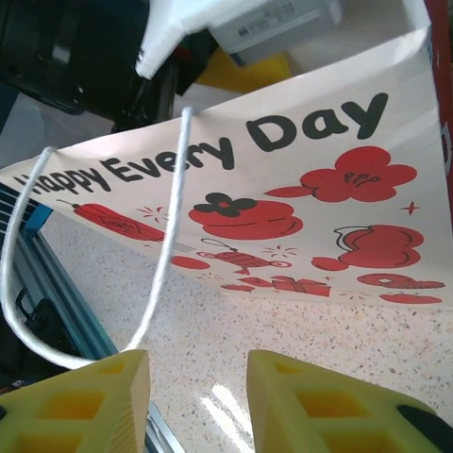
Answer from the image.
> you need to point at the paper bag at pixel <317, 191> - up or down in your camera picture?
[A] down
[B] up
[B] up
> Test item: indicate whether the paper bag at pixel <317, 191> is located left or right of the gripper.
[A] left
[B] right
[B] right
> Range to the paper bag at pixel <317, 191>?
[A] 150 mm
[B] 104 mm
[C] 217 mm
[A] 150 mm
